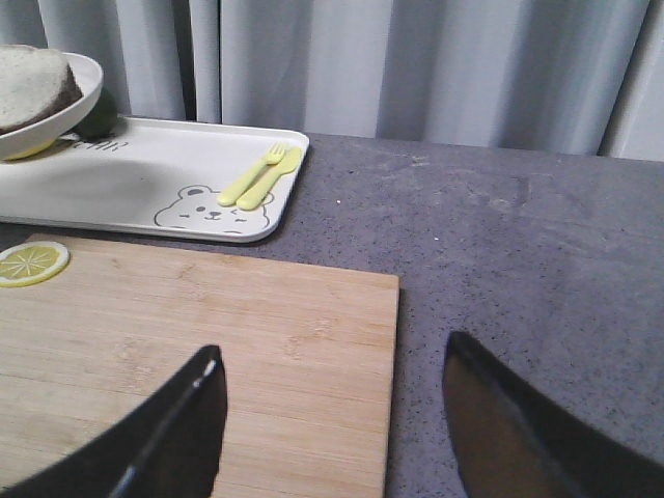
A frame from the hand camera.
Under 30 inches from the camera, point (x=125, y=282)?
Yes.
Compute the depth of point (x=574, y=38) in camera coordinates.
Around 25.5 inches.
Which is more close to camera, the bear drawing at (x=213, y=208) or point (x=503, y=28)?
The bear drawing at (x=213, y=208).
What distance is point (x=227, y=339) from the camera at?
Around 13.9 inches.
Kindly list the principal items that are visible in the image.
Wooden board, lemon slice, white tray, yellow utensils, white bowl, gripper fingers
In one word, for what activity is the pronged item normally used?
Eating
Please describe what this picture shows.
A robotic gripper is positioned above a dark speckled surface bearing a wooden board, a slice of lemon, and a white tray with yellow-handled utensils, while a white bowl is partly visible at the left.
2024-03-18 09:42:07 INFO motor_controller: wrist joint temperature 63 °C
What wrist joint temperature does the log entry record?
The log entry records a wrist joint temperature of 63 °C.
